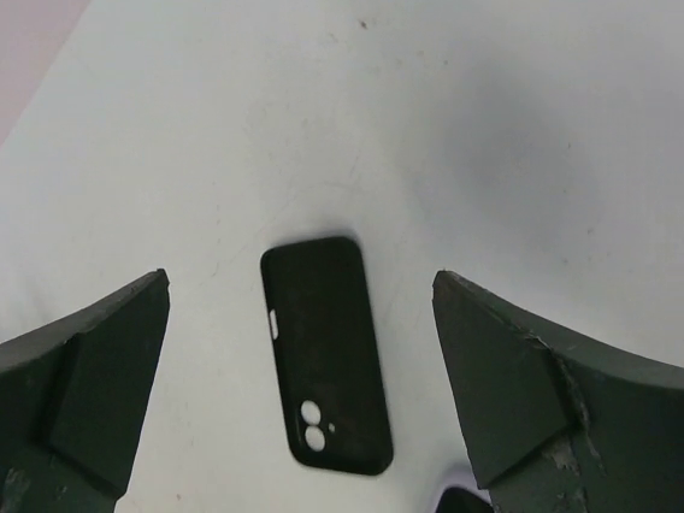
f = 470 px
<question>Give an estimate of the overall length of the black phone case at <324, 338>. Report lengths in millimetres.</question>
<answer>155</answer>
